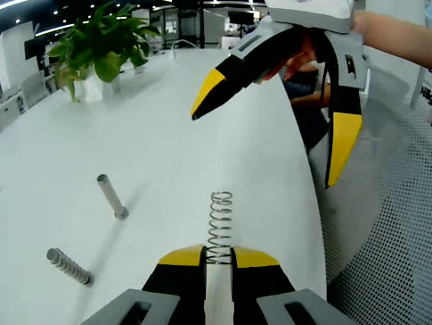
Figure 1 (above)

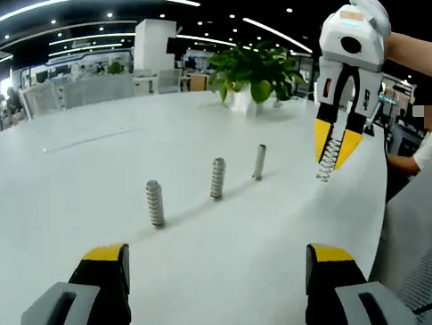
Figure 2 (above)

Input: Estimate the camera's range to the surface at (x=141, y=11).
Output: roughly 364.3 cm
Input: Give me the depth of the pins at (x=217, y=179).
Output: roughly 24.0 cm
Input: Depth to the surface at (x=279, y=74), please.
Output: roughly 60.4 cm
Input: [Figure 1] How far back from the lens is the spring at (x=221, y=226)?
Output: roughly 18.9 cm
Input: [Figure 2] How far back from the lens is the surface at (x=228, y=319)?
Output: roughly 11.4 cm
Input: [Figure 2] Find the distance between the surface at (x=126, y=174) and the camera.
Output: roughly 29.1 cm
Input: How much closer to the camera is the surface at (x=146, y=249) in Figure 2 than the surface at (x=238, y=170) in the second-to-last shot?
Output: 8.4 cm
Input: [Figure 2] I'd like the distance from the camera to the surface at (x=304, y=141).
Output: roughly 51.0 cm
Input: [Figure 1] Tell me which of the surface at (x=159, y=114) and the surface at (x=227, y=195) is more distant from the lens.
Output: the surface at (x=159, y=114)
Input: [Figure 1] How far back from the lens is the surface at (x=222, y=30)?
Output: roughly 468.0 cm
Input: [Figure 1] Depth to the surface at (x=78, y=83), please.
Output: roughly 44.4 cm
